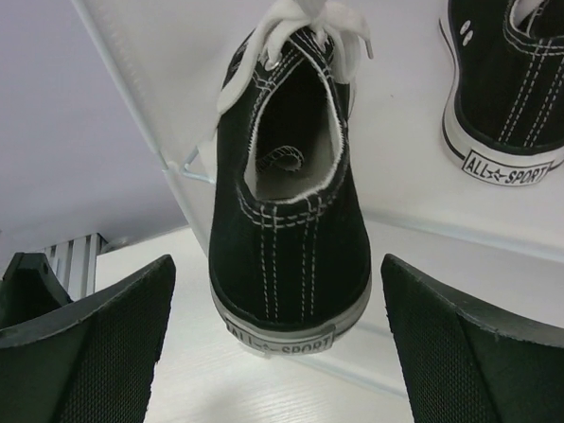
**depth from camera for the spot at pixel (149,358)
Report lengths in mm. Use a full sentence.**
From the viewpoint of this photo, the spot at pixel (149,358) is 119 millimetres away.

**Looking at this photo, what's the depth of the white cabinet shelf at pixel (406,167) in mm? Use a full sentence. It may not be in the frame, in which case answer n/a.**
From where the picture was taken, the white cabinet shelf at pixel (406,167) is about 214 millimetres away.

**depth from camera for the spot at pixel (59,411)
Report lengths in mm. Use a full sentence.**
The estimated depth of the spot at pixel (59,411) from the camera is 72 millimetres.

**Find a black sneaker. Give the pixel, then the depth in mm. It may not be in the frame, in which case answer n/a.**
(288,223), 93 millimetres

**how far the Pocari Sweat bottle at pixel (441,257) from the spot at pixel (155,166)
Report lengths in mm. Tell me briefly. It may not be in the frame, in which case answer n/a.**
n/a

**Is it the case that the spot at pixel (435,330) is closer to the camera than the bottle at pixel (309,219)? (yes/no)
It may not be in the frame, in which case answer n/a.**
n/a

